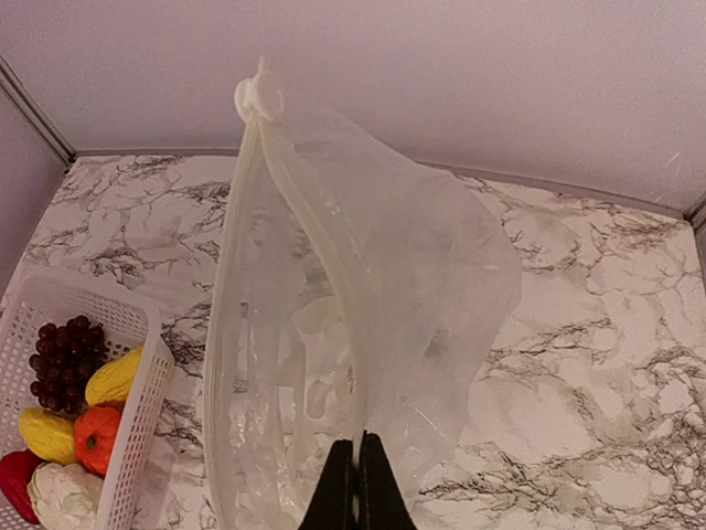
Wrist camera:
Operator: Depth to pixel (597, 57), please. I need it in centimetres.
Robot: 30 cm.
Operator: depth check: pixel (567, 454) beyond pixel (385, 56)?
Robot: Nope.
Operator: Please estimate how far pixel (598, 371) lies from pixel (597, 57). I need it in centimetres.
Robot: 34 cm.
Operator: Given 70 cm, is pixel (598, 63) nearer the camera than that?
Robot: Yep.
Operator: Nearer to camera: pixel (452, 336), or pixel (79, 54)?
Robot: Pixel (452, 336).
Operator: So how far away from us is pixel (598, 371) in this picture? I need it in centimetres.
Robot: 34 cm.
